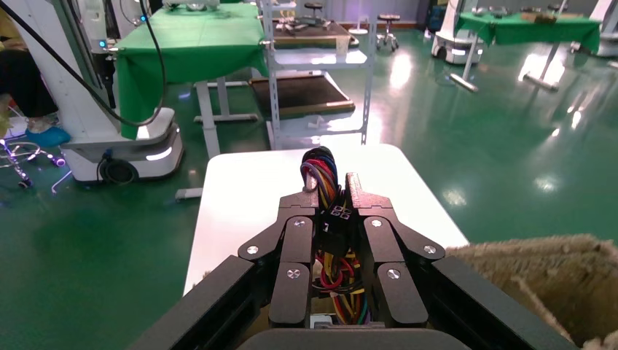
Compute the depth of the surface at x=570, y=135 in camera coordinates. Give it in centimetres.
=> 257.7 cm or so.
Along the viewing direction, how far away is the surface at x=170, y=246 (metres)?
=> The depth is 1.532 m.
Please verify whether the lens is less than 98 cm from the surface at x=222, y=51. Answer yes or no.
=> No
